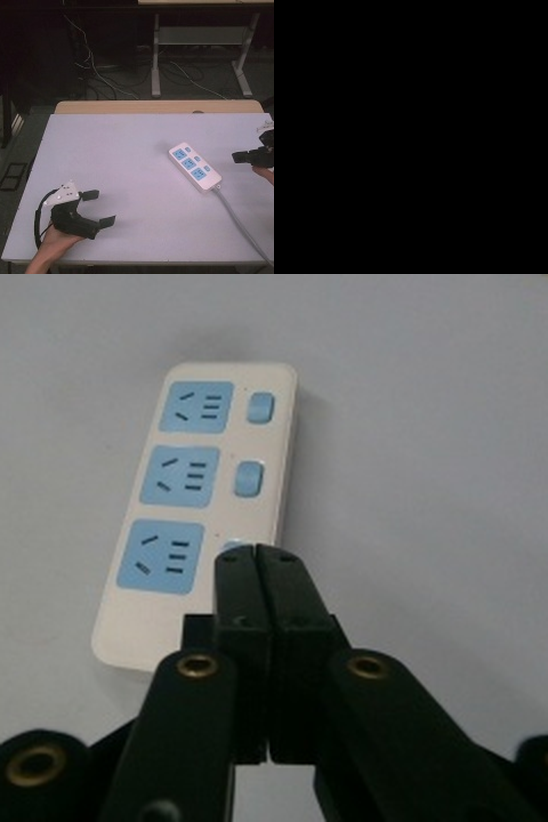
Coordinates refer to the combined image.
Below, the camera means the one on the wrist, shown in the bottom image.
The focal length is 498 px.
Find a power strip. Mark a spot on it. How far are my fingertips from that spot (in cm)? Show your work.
Where the fingertips would meet: pixel (241, 577), depth ≈ 11.2 cm
Power strip: pixel (199, 517), depth ≈ 22.2 cm
Forward = object depth - fingertip depth = 22.2 - 11.2 = 11.0 cm
Right of the fingertips ≈ -1.0 cm
Down from the fingertips ≈ -2.0 cm
Distance = sqrt(forward^2 + right^2 + down^2) = sqrt(11.0^2 + (-1.0)^2 + (-2.0)^2) = 11.2 cm
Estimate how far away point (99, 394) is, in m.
0.31
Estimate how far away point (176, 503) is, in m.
0.23
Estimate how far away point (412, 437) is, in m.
0.25
